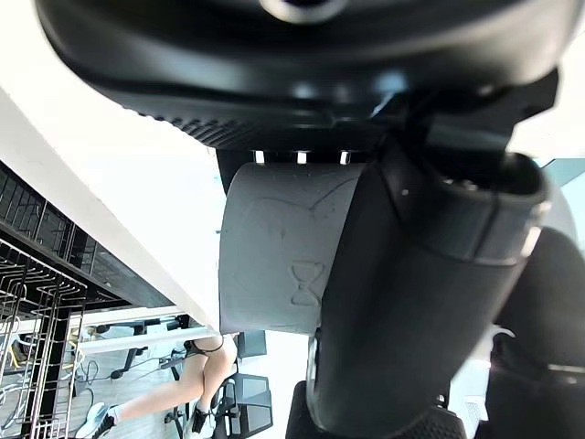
How far off is the cup @ (275, 265) from whoever took this picture in inches? Roughly is fine.
3 inches

How far off is point (505, 171) from whoever took this picture in inches? Roughly is fine.
2 inches

How far off is point (243, 288) from whoever took this picture in inches? Roughly is fine.
3 inches

How far off is point (300, 285) from whoever took this picture in inches? Roughly is fine.
3 inches

I'm trying to tell which is farther from the camera, point (547, 335) or point (449, 174).
Point (547, 335)

Please determine how far apart point (349, 242) and the cup @ (275, 265) are. In inches, please. Roughly is fine.
1 inch

